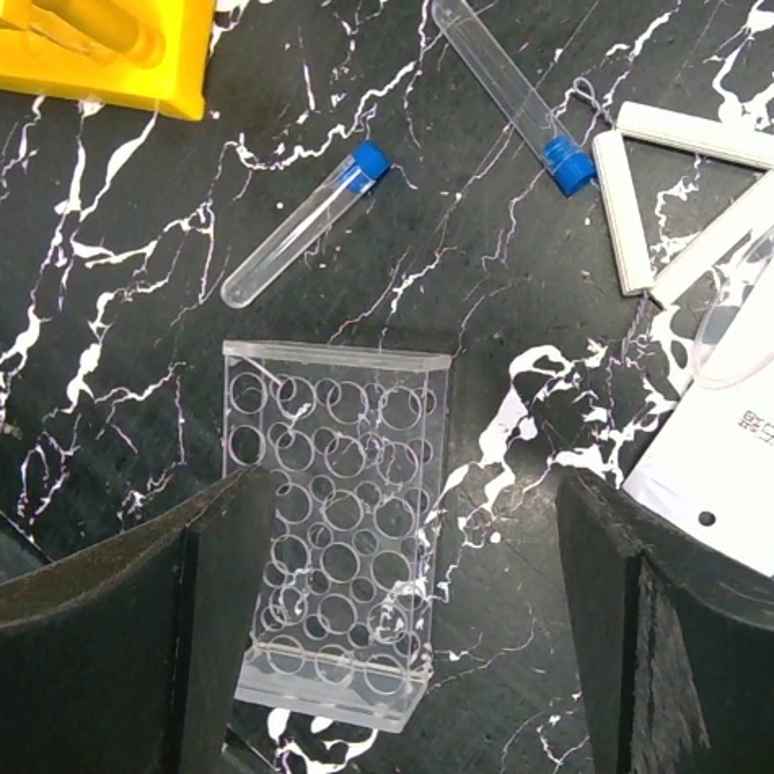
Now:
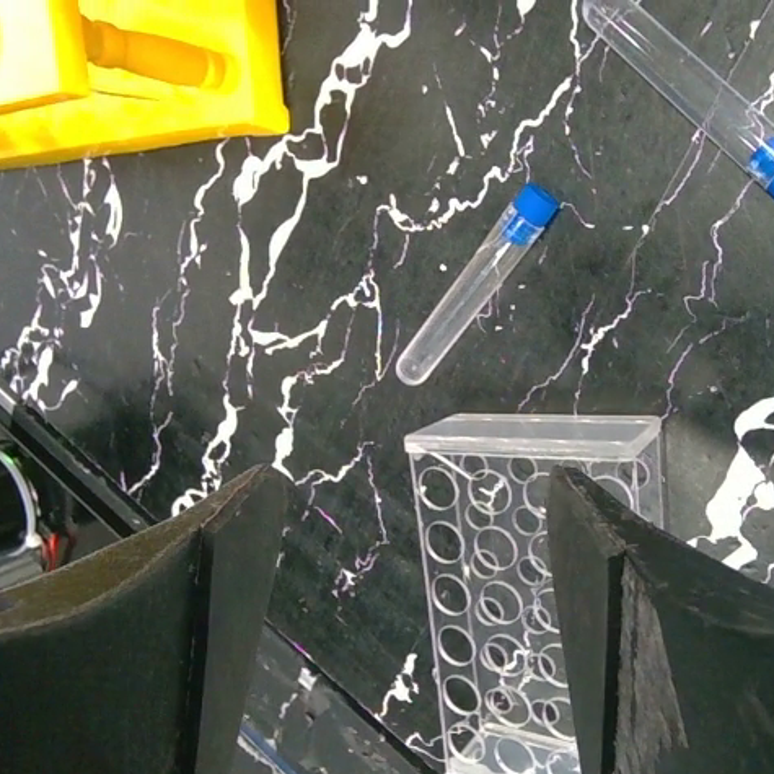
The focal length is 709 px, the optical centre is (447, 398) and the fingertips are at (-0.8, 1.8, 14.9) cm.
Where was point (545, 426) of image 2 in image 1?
[354, 349]
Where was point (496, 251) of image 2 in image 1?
[331, 193]
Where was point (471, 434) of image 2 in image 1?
[287, 344]
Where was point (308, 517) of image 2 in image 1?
[103, 436]
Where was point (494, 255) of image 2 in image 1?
[329, 196]
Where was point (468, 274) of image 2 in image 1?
[302, 212]
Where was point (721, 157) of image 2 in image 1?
[523, 147]
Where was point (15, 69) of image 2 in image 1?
out of view
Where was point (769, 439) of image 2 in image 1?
[534, 380]
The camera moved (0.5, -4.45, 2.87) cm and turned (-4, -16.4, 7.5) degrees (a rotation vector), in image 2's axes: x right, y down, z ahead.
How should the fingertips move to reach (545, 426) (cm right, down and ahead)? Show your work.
Same point in image 1: (354, 349)
Lens distortion: small
Corrected for the turn = (354, 349) rotated by (4, 16.4, -7.5) degrees = (549, 298)
Disparity in y = 298 - 426 = -128 px
Pixels from centre = 298 - 398 = -100 px
Depth = (focal length * move down - pixels from centre * move ahead) / disparity = (709 * (-4.45) - (-100) * 2.87) / (-128) = (-3155.05 - (-287)) / (-128) = -2868.05 / (-128) = 22.4 cm
Right of the camera = (x - centre x) * depth / focal length = (545 - 447) * 22.4 / 709 = 3.1 cm
Down from the camera = (y - centre y) * depth / focal length = (426 - 398) * 22.4 / 709 = 0.9 cm
From the fingertips = (right, down, depth) - fingertips = (3.1, 0.9, 22.4) - (-0.8, 1.8, 14.9) = (3.9, -0.9, 7.5) cm
Between the fingers? no
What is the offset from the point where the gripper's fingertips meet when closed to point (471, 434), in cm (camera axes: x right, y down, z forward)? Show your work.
Same point in image 1: (287, 344)
Lens distortion: small
Corrected for the turn = (287, 344) rotated by (4, 16.4, -7.5) degrees = (483, 303)
Disparity in y = 303 - 434 = -131 px
Pixels from centre = 303 - 398 = -95 px
Depth = (focal length * move down - pixels from centre * move ahead) / disparity = (709 * (-4.45) - (-95) * 2.87) / (-131) = (-3155.05 - (-272.65)) / (-131) = -2882.4 / (-131) = 22.0 cm
Right of the camera = (x - centre x) * depth / focal length = (471 - 447) * 22.0 / 709 = 0.7 cm
Down from the camera = (y - centre y) * depth / focal length = (434 - 398) * 22.0 / 709 = 1.1 cm
From the fingertips = (right, down, depth) - fingertips = (0.7, 1.1, 22.0) - (-0.8, 1.8, 14.9) = (1.5, -0.7, 7.1) cm
Between the fingers? no
